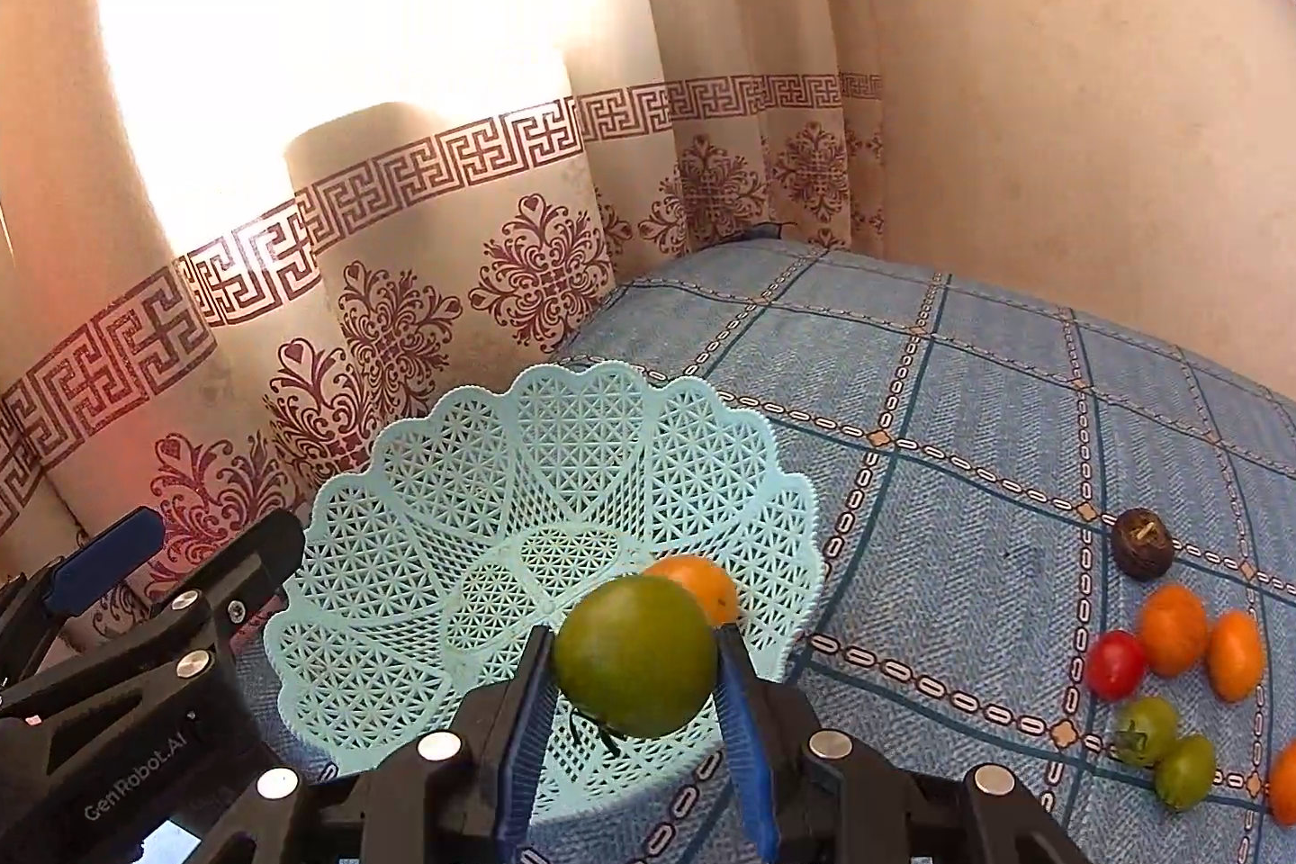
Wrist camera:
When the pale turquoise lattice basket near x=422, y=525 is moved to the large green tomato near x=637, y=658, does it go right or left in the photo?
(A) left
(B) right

B

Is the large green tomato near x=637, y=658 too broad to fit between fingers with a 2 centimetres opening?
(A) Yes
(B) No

A

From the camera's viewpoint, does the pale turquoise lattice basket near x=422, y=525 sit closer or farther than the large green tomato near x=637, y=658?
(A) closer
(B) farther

B

